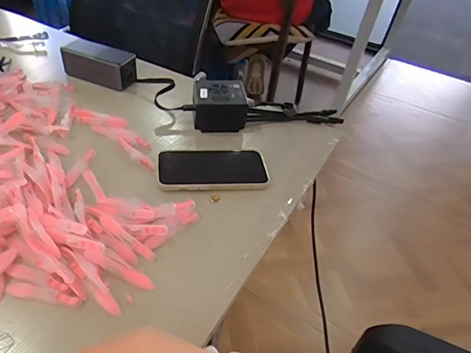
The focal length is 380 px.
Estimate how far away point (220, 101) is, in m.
0.55
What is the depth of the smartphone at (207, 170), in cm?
50.4
